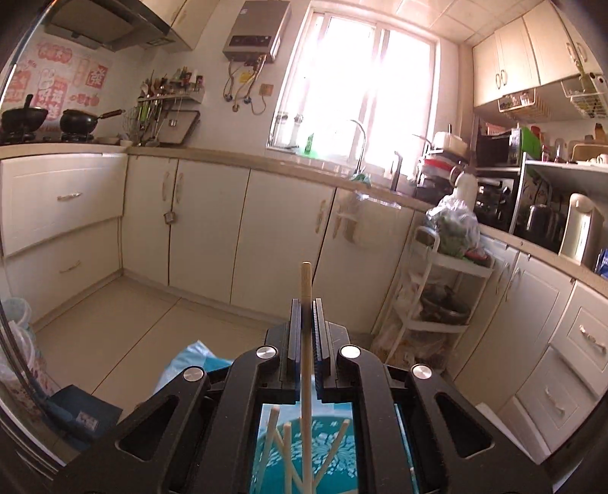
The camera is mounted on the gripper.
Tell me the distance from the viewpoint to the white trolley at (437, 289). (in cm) 93.6 cm.
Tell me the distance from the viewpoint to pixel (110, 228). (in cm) 94.0 cm.
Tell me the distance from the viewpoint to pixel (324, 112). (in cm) 138.4 cm.
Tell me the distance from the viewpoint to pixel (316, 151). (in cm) 145.3 cm.
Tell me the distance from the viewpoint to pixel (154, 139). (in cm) 121.5 cm.
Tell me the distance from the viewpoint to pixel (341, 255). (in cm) 101.1 cm.
